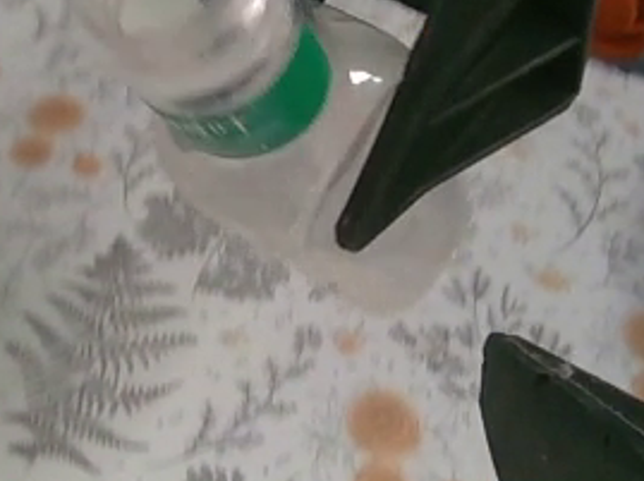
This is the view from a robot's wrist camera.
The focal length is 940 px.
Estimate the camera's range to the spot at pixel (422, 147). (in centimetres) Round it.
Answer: 23 centimetres
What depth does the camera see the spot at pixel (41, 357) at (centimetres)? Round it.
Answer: 50 centimetres
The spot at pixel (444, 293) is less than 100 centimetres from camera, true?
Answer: Yes
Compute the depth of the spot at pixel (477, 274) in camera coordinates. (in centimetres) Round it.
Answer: 59 centimetres
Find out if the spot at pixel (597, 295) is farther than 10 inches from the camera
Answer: Yes
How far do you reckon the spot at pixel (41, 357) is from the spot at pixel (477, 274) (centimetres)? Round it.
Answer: 27 centimetres
